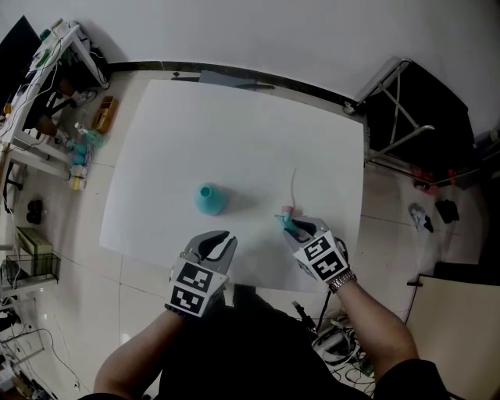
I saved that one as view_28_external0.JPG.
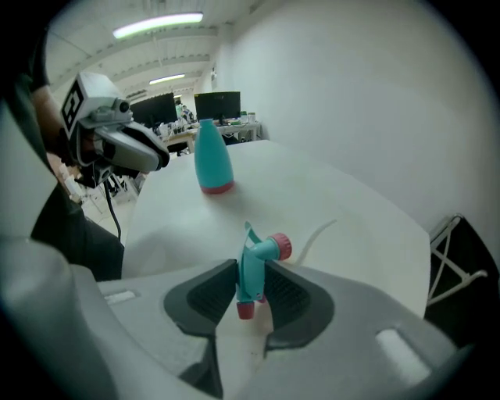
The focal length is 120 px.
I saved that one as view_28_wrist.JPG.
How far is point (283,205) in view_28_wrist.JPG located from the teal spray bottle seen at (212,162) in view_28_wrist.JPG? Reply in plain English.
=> Around 16.1 cm.
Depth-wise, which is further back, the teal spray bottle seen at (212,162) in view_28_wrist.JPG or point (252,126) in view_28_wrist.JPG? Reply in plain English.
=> I'd go with point (252,126) in view_28_wrist.JPG.
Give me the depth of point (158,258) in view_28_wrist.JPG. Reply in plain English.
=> 14.4 cm, roughly.
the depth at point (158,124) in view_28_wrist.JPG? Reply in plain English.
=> Somewhere near 111.0 cm.
